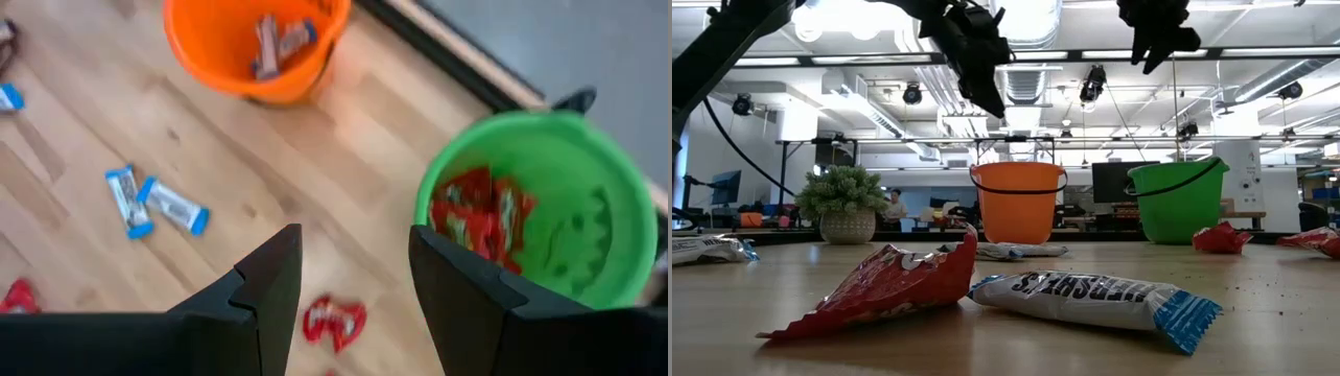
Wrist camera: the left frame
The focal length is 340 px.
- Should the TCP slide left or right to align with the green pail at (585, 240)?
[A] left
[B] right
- B
